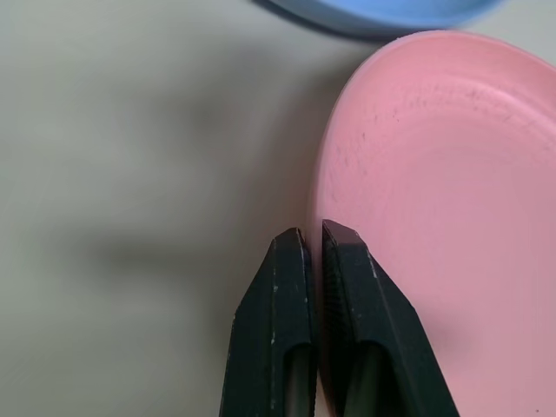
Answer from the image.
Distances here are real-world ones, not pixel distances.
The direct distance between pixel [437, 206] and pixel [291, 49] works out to 0.09 m.
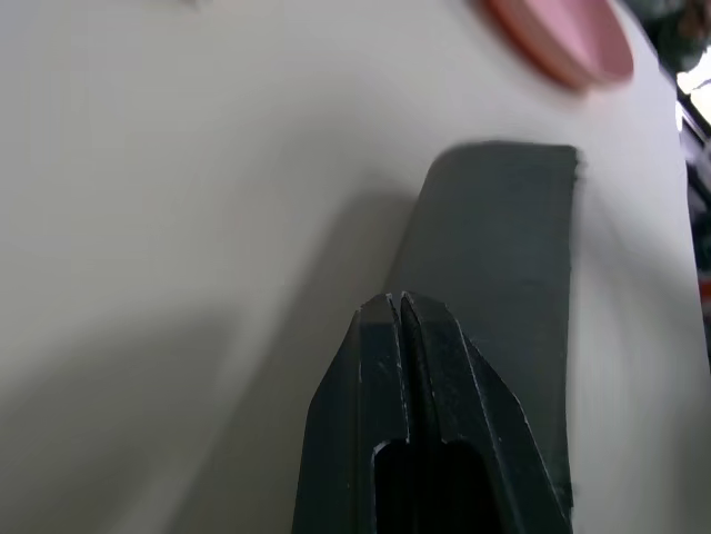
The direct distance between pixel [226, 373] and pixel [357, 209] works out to 0.07 m.
